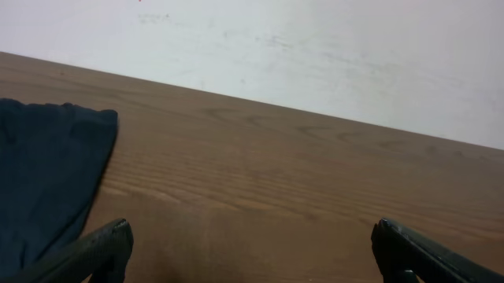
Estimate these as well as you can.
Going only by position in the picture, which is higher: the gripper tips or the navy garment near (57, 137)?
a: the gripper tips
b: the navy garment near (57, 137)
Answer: b
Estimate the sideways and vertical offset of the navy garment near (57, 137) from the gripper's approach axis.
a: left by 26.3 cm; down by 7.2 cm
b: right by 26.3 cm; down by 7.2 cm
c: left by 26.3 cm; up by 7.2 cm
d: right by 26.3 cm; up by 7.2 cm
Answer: a
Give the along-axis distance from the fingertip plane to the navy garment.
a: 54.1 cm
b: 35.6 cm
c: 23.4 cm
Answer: c
